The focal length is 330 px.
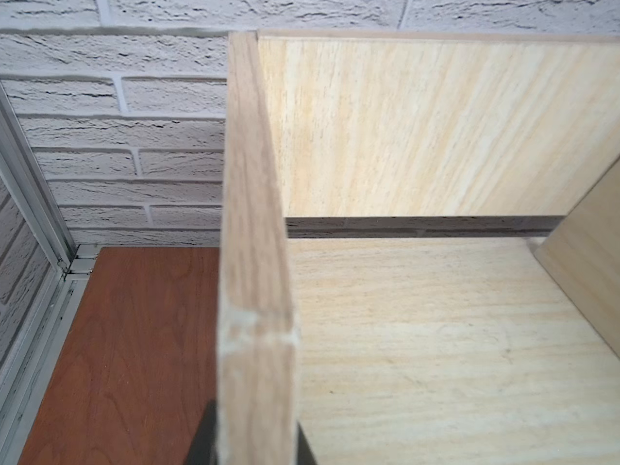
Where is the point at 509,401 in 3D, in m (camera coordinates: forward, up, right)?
(0.173, -0.071, 0.087)

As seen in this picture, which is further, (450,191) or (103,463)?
(103,463)

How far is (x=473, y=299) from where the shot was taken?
203 millimetres

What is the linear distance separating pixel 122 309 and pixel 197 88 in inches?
11.56

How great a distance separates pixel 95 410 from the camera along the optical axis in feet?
1.118

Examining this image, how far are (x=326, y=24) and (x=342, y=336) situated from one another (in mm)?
303

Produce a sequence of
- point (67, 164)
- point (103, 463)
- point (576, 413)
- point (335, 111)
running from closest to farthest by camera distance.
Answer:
1. point (335, 111)
2. point (576, 413)
3. point (103, 463)
4. point (67, 164)

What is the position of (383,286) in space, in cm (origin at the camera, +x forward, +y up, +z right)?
(19.9, -2.8, 3.9)

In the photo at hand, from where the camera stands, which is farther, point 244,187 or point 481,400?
point 481,400

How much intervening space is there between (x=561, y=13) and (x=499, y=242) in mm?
324

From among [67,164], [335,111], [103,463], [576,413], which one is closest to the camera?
[335,111]

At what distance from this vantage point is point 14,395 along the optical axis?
0.355 m

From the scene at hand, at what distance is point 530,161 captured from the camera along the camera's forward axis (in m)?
0.185

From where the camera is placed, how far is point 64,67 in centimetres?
31.2

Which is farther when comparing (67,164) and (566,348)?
(67,164)

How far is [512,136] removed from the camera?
0.172 meters

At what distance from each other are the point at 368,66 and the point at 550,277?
17.0 cm

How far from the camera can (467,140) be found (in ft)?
0.544

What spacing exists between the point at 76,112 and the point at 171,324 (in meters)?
0.282

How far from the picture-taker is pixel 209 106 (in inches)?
14.79

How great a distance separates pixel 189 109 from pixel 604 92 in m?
0.357

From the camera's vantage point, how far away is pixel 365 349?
176mm

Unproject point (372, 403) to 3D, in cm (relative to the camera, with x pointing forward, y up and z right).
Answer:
(16.1, -7.1, 2.6)
